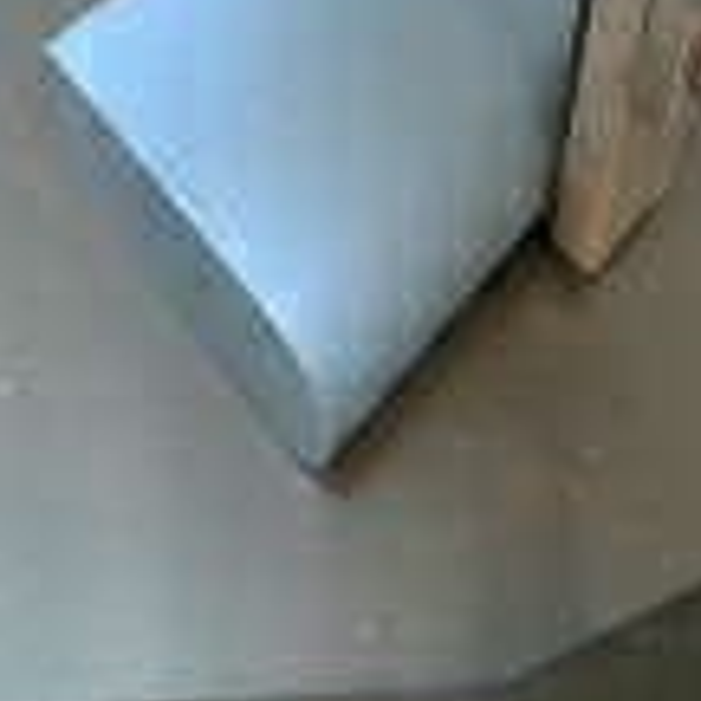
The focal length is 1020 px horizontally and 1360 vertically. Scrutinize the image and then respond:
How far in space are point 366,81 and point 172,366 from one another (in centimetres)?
3.6

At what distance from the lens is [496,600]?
0.387 feet

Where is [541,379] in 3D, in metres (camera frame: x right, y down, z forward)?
(0.025, 0.003, 0.130)

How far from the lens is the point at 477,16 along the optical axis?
126mm

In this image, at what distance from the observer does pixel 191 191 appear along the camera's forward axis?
114 millimetres

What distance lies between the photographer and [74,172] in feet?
0.45

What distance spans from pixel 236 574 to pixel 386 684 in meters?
0.02

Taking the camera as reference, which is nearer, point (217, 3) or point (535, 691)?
point (535, 691)

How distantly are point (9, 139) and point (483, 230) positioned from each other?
0.07 m

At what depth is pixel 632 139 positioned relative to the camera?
0.382ft

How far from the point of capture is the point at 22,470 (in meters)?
0.12

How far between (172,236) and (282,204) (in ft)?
0.05

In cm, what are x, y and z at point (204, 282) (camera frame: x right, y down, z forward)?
(-1.7, -0.6, 11.8)

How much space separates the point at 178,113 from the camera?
4.63 inches

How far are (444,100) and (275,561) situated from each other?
45 mm

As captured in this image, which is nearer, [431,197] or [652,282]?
[431,197]

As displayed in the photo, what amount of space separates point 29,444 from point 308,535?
1.37 inches

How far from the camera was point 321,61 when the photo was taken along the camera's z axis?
121mm

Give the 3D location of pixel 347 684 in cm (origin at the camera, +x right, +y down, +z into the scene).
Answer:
(0.0, 2.7, 11.3)

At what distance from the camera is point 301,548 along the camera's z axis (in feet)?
0.39

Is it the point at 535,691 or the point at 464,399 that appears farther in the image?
the point at 464,399
